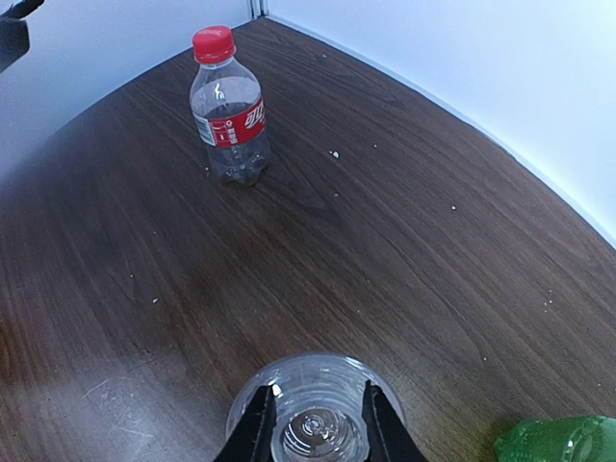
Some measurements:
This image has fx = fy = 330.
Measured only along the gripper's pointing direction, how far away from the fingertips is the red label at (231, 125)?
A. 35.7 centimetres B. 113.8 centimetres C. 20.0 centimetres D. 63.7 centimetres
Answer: C
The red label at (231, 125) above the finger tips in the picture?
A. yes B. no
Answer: A
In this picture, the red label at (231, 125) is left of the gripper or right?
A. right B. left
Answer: B
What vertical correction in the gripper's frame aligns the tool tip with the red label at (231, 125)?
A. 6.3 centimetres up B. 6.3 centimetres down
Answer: A
